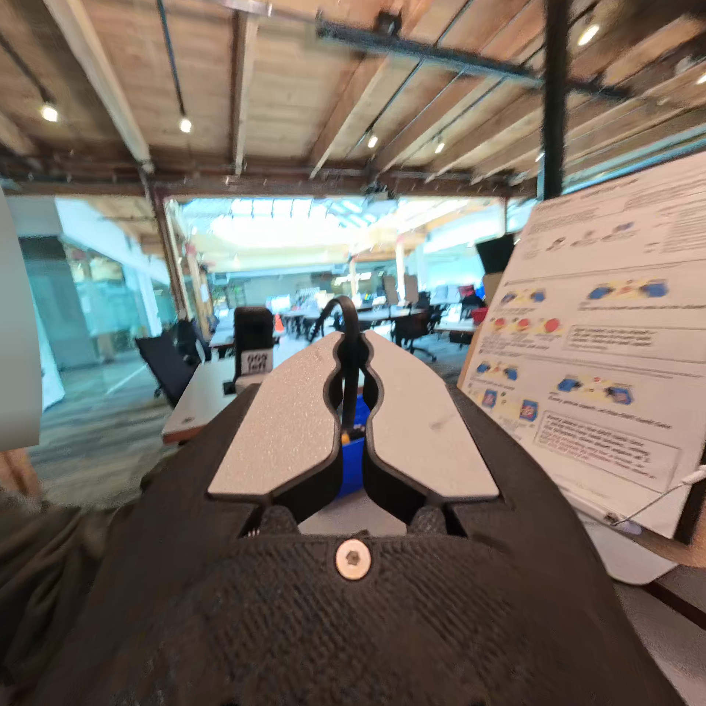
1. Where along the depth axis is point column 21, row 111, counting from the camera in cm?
323.1
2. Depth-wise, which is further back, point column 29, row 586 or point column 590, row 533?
point column 590, row 533
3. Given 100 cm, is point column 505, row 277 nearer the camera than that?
yes
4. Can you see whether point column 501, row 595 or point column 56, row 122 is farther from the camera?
point column 56, row 122
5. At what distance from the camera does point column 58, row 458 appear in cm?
259.4
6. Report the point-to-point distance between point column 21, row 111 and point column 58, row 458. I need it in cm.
376.0
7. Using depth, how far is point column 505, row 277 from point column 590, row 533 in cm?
40.0
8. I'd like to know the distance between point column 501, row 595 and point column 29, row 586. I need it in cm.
46.3
